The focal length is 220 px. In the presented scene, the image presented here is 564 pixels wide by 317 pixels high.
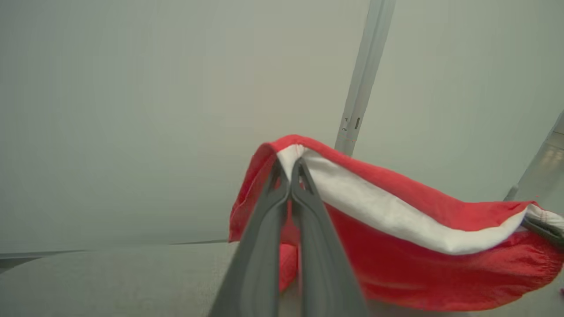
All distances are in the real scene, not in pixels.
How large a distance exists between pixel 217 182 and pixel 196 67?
0.258 m

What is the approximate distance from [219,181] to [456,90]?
689 millimetres

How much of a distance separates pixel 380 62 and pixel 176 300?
56.8cm

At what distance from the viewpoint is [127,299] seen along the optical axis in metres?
0.235

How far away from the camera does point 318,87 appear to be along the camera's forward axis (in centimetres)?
47.0

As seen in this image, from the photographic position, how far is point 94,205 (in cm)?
44.7

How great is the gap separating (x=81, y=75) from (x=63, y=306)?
13.19 inches

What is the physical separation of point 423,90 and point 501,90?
12.34 inches

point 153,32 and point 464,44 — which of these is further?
point 464,44

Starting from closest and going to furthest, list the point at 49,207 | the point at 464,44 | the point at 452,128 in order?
the point at 49,207 → the point at 464,44 → the point at 452,128

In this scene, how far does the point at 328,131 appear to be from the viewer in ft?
1.733

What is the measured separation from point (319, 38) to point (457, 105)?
1.621 ft

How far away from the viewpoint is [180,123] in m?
0.423

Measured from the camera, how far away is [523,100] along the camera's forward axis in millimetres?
649

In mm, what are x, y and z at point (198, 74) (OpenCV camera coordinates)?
(-154, -142, 392)

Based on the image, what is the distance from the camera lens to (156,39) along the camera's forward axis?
0.349 m

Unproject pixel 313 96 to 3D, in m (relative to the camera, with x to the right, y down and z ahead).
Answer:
(0.068, -0.123, 0.476)

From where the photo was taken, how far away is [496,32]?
21.26 inches

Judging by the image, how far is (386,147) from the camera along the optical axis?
0.611 metres

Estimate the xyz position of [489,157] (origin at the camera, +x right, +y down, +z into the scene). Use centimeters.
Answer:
(71.8, 1.9, 72.2)

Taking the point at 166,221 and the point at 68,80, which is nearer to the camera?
the point at 68,80

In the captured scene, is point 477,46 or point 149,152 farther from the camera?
point 477,46

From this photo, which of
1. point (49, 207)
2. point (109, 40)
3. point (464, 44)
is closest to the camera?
point (109, 40)
